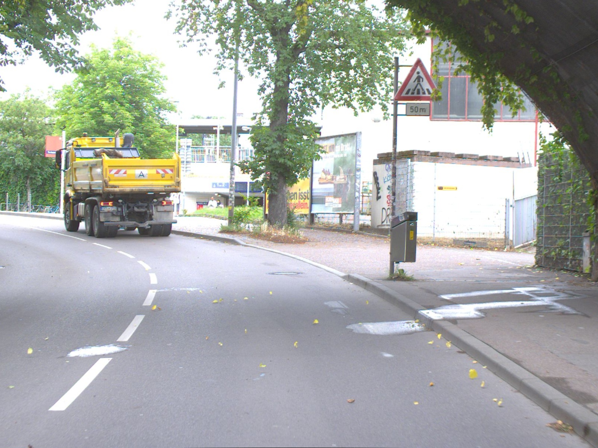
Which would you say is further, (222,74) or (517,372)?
(222,74)

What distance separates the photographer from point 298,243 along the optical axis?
36334 millimetres

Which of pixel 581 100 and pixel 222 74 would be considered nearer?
pixel 581 100

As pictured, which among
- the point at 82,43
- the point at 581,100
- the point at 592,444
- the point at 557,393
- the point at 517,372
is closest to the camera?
the point at 592,444

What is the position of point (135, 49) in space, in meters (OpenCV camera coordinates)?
(-9.36, -9.97, 73.38)

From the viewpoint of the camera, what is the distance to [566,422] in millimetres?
8929

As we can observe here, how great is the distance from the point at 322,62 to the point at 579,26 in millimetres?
21730

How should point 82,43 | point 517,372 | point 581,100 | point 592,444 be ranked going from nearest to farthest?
point 592,444 < point 517,372 < point 581,100 < point 82,43

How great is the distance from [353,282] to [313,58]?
637 inches

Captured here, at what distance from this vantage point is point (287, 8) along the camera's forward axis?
3736cm

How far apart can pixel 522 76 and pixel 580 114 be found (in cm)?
140

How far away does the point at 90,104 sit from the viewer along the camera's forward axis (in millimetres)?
72708

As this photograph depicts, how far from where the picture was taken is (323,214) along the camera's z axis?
148 feet

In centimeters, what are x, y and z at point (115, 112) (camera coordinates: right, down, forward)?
(-1057, -639, 7363)

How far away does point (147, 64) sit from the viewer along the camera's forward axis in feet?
241

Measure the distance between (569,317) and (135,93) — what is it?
61054 millimetres

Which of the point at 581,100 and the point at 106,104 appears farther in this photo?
the point at 106,104

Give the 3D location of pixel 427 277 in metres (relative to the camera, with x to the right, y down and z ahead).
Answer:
(2.24, 0.94, 22.46)

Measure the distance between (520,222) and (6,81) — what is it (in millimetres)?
15220

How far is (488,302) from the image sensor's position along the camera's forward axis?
1738 centimetres

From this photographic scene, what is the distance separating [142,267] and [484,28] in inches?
434

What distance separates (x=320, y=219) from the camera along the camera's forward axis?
1796 inches

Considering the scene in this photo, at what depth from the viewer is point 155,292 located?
69.4ft
